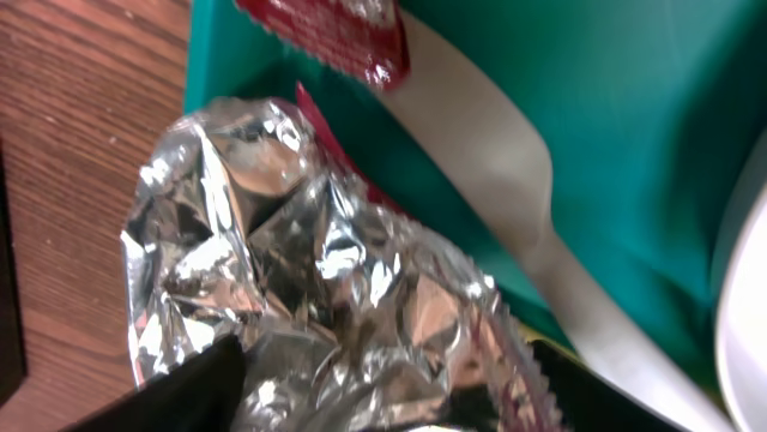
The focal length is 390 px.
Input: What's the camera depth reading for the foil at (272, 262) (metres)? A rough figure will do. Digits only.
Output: 0.08
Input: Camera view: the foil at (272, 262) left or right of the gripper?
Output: left
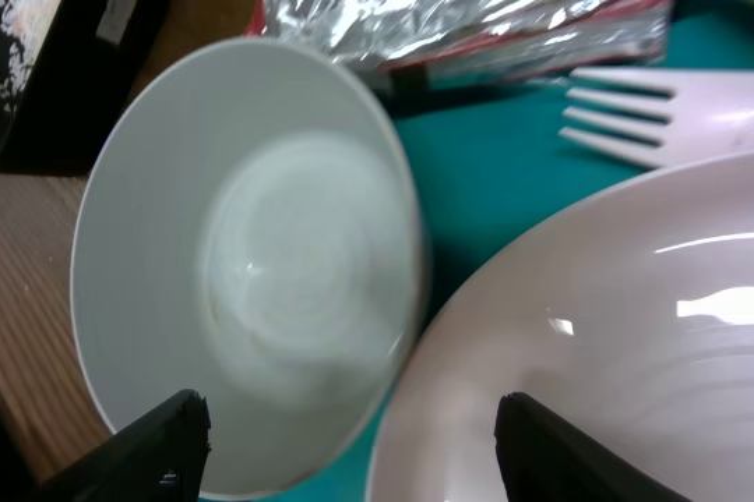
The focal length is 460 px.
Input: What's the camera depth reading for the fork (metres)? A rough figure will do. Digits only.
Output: 0.11
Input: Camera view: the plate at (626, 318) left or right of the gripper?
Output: right
